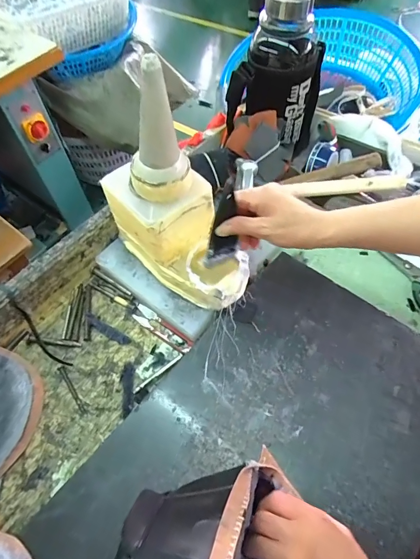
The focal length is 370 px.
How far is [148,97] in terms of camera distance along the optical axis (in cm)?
35.4

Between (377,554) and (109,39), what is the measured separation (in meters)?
1.580

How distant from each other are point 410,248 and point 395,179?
0.786 ft

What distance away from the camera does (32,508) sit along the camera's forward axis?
1.349 feet

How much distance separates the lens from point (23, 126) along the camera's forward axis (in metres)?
1.084

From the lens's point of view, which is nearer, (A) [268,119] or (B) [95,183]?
(A) [268,119]

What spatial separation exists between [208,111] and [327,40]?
1.020 meters

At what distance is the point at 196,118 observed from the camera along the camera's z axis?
80.51 inches

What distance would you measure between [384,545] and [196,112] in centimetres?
206.0

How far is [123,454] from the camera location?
1.361ft

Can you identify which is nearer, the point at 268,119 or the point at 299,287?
the point at 299,287

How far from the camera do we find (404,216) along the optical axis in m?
0.348

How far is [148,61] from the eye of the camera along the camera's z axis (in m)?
0.330

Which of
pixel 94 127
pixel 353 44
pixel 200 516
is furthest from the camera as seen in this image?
pixel 94 127

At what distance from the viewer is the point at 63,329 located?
0.528 m

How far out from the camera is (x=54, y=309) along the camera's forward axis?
0.546 m

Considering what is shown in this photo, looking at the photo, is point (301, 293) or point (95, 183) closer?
point (301, 293)

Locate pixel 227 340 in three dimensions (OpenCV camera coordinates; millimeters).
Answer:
(23, 80, 475)

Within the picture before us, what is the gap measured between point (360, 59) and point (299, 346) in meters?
1.023

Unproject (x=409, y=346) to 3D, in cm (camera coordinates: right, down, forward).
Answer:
(24.8, 8.3, 45.4)

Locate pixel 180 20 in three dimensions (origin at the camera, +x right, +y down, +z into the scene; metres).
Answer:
(-0.182, -1.595, 2.250)

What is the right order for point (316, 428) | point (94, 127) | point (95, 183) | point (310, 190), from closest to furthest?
point (316, 428) → point (310, 190) → point (94, 127) → point (95, 183)

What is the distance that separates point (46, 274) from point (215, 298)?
9.37 inches
